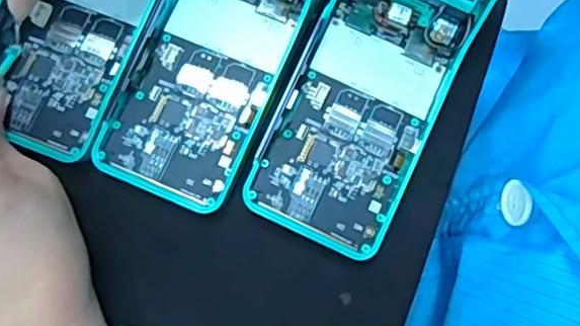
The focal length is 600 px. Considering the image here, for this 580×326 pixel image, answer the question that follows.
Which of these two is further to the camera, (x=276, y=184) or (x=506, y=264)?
(x=276, y=184)

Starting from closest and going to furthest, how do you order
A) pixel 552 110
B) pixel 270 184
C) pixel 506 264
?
1. pixel 506 264
2. pixel 552 110
3. pixel 270 184

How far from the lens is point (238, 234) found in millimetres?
307

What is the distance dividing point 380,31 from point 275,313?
0.516 feet

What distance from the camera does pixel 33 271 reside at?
0.255m

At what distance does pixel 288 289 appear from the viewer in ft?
1.016

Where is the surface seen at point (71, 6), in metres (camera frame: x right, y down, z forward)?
(-0.122, -0.087, 0.326)

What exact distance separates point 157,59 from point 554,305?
21.9 cm

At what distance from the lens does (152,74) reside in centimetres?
31.7

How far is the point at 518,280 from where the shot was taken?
0.235 m

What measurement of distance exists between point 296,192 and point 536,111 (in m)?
0.123

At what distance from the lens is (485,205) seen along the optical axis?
300 mm

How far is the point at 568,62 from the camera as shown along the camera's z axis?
27.1 centimetres

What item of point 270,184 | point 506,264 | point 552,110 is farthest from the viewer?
point 270,184

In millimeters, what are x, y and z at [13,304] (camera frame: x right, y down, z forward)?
(-117, 59, 257)

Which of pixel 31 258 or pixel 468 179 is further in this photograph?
pixel 468 179

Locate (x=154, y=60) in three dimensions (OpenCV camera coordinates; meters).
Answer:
(-0.073, -0.055, 0.317)

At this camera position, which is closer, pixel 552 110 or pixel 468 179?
pixel 552 110

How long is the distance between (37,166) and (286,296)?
0.452 feet

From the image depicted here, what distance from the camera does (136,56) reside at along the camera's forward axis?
1.044 ft

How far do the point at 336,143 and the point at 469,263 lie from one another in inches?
3.51

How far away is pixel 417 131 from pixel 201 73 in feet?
0.389

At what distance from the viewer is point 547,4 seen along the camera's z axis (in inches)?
46.20
